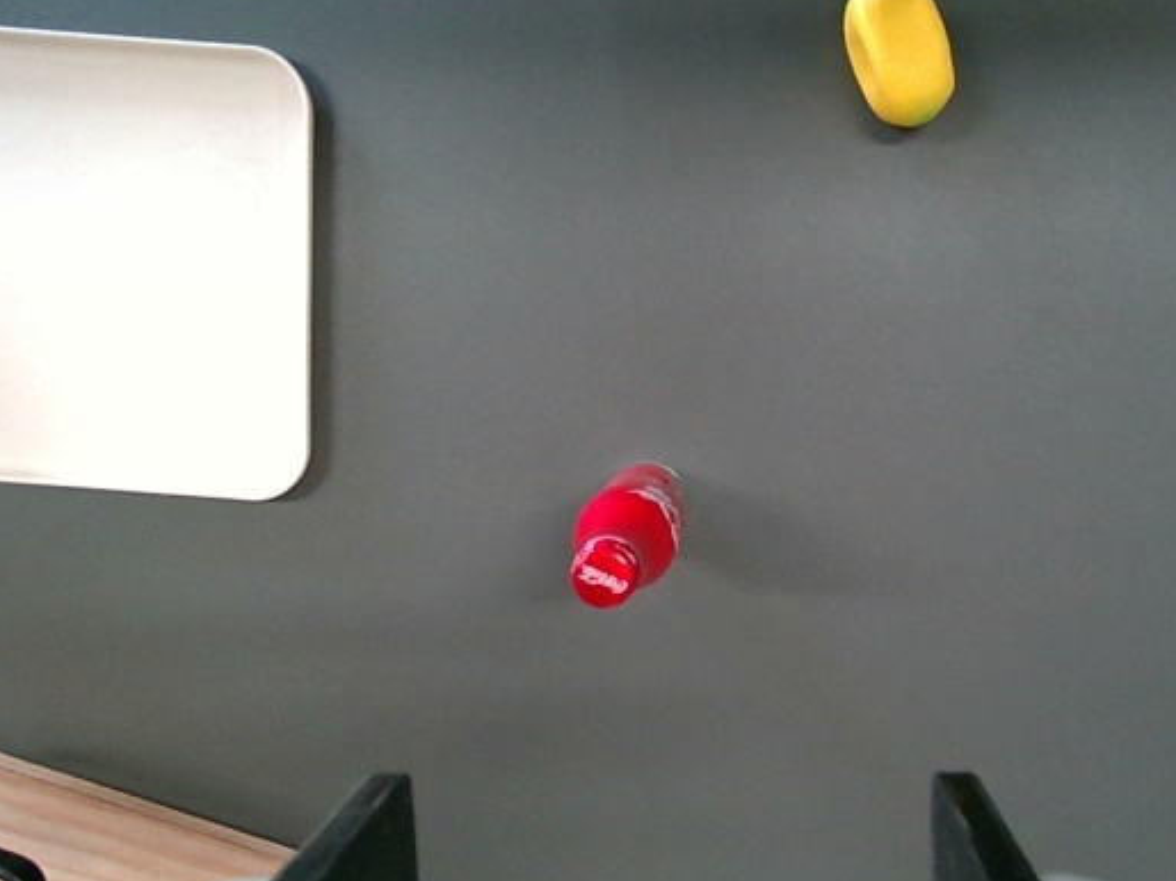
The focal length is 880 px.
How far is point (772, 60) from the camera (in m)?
0.508
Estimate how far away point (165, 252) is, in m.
0.517
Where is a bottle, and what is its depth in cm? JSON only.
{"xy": [629, 526], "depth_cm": 40.3}
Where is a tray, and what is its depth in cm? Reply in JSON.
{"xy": [142, 165], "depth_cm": 51.1}
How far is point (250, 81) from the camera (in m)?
0.506
